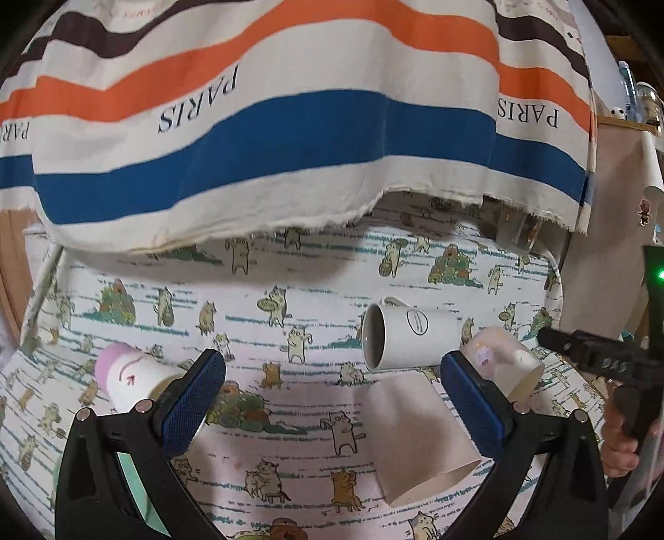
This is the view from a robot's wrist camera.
The depth of pixel (161,170) is 21 cm.
The camera is separated from pixel (514,239) by 35 cm.
From the lens, pixel (359,339) is about 34 cm away.
The scene depth at pixel (369,303) is 35 cm.
Between pixel (406,371) and pixel (235,411), the nearer to the camera turns out to be pixel (235,411).
A string stretched from pixel (369,303) to pixel (406,371) would measure 11 cm.
Looking through the camera, pixel (132,252) is about 21 cm away.
Measured point to point, pixel (161,170) and pixel (132,252) are 9 cm apart.
